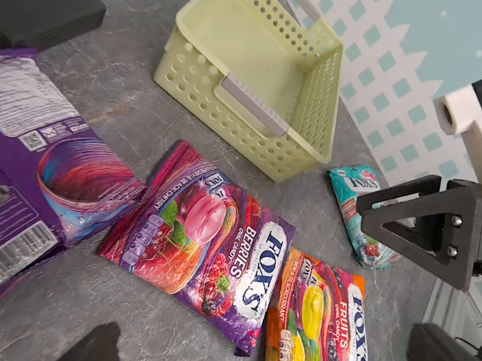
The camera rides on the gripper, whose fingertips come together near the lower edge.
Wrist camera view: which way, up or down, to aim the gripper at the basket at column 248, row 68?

Up

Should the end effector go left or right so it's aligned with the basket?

Left

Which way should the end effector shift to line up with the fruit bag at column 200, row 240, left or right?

Left

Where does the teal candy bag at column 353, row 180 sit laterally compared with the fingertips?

Right: 5.9 inches

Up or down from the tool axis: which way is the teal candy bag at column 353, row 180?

Down

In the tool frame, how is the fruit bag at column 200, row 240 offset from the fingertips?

Left: 2.1 inches, down: 3.3 inches, forward: 6.0 inches

